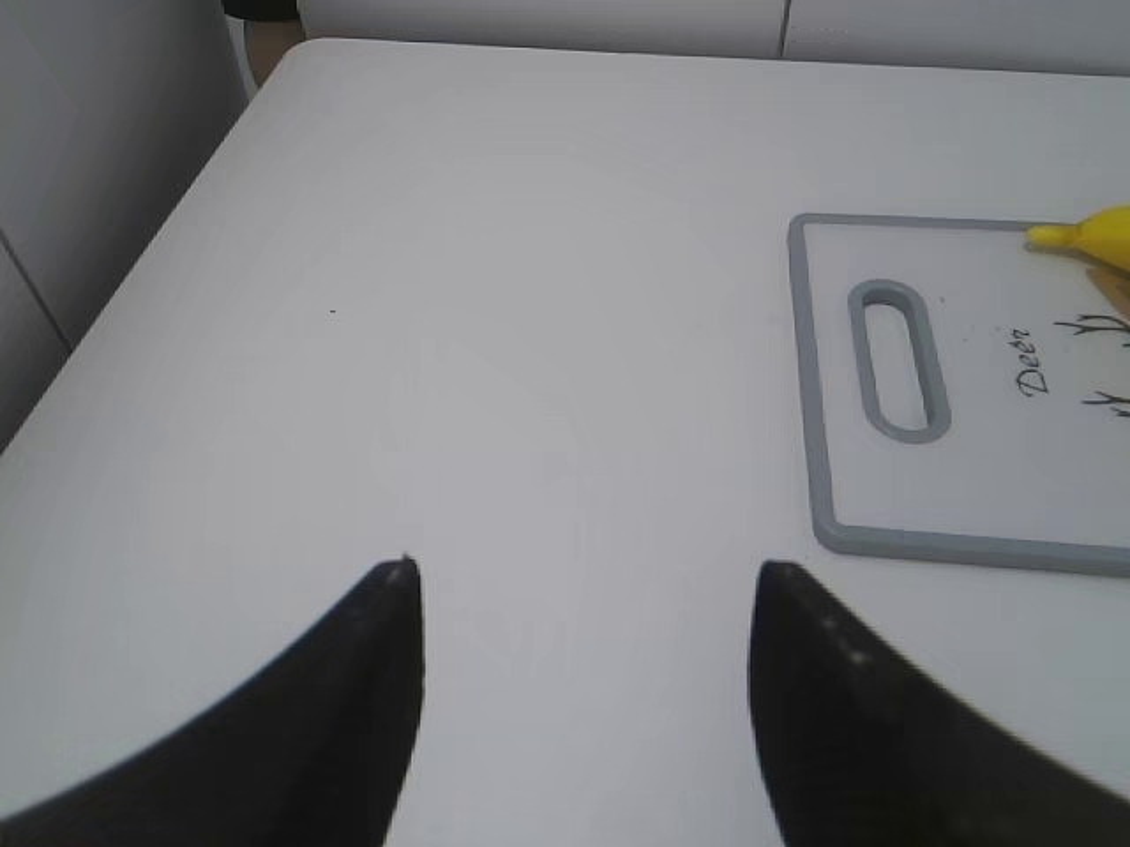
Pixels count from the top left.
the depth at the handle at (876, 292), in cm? 48.0
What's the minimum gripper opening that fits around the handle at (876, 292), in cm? 4.1
